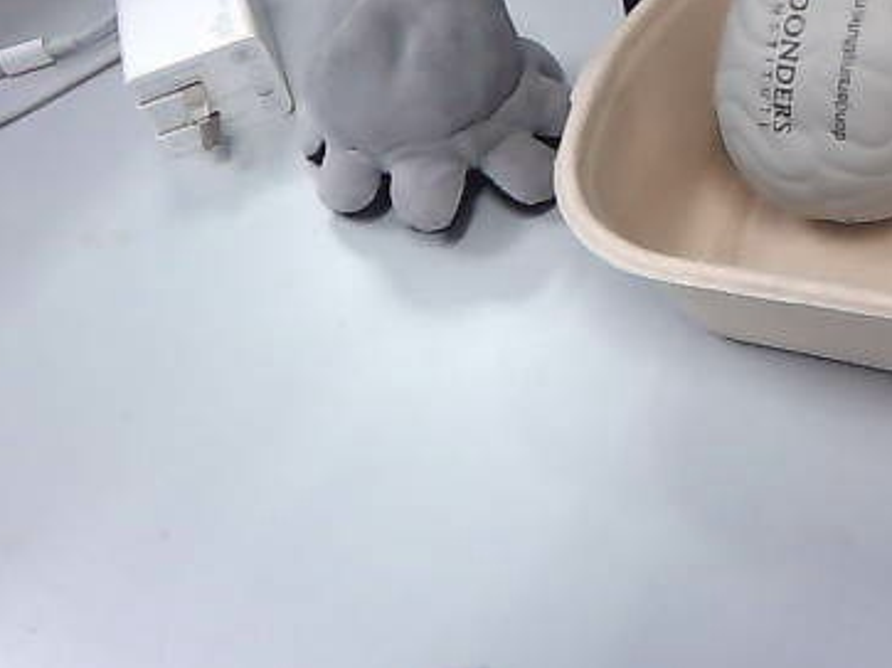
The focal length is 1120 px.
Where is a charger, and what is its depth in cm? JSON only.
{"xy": [200, 70], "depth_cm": 34.1}
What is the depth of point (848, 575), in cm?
22.5
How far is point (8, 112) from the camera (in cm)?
39.0
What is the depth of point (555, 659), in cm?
22.7
